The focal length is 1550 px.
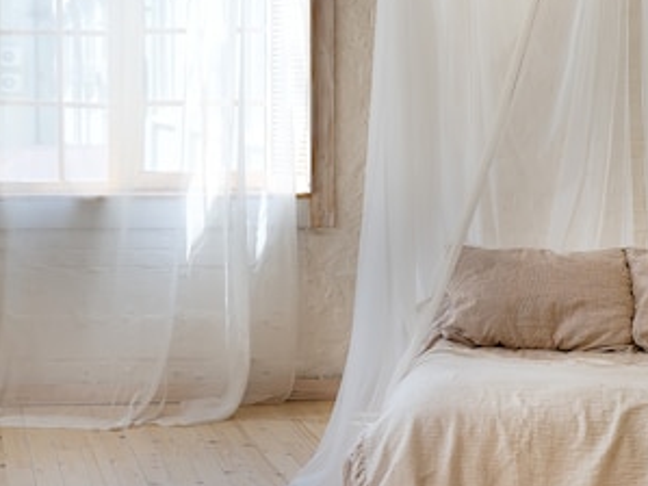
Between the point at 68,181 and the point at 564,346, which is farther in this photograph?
the point at 68,181

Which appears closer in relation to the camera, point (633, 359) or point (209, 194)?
point (633, 359)

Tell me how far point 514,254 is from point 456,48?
0.75 metres

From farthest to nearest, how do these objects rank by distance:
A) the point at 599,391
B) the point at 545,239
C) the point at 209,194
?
the point at 209,194 → the point at 545,239 → the point at 599,391

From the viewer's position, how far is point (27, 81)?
5.86m

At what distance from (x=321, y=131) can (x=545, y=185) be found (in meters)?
1.68

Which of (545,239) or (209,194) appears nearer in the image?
(545,239)

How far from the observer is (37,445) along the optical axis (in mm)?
5473

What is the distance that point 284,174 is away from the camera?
6036mm

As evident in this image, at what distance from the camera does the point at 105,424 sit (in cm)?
579

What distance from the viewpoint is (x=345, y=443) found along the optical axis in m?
4.63

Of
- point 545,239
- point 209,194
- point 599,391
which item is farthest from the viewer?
point 209,194

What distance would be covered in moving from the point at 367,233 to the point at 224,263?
5.44 feet

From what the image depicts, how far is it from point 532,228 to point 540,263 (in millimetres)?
108

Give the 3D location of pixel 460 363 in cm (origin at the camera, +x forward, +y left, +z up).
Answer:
(433, -37, -33)

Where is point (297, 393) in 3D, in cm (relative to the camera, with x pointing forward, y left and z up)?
(628, 11, -61)

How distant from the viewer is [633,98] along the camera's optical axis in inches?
191

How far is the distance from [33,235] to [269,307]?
0.97 m

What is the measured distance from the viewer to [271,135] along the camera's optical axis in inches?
237

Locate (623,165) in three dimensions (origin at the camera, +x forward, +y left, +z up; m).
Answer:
(4.89, -0.92, 0.24)

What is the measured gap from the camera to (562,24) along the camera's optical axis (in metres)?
4.75

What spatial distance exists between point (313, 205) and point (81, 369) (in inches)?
44.6

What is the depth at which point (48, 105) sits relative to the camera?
5886mm
